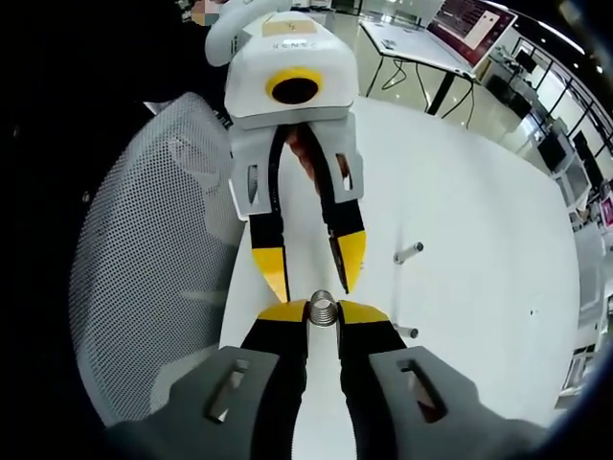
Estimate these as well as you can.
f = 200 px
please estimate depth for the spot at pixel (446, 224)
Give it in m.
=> 0.30
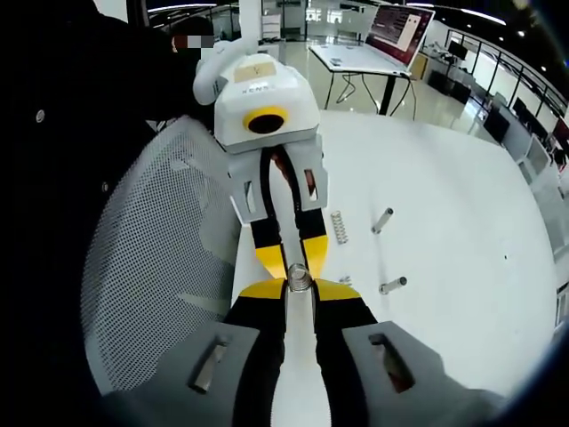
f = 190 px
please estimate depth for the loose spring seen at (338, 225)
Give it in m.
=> 0.30
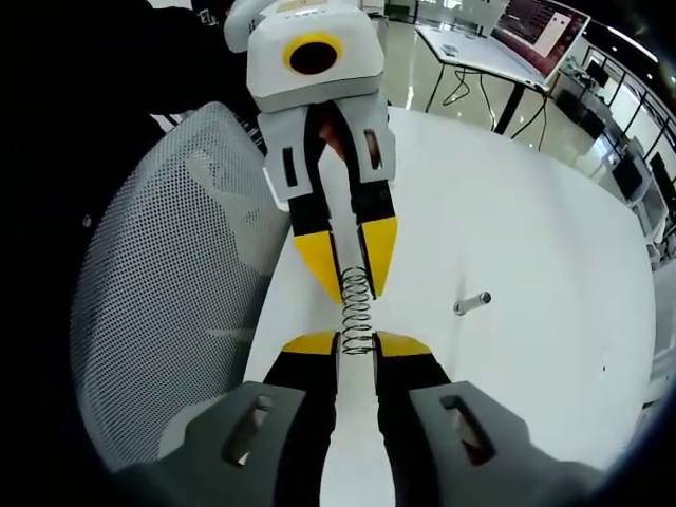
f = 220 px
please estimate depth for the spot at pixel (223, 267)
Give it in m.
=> 0.21
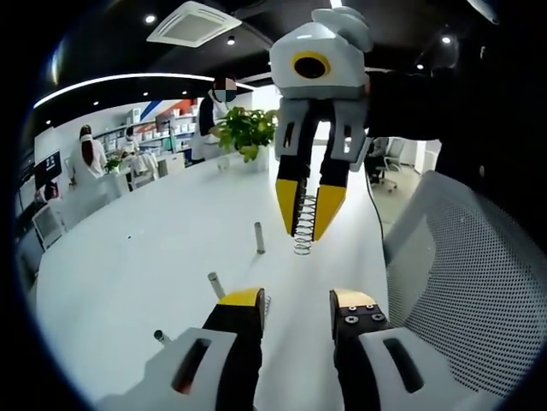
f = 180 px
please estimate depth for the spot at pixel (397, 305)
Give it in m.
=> 0.19
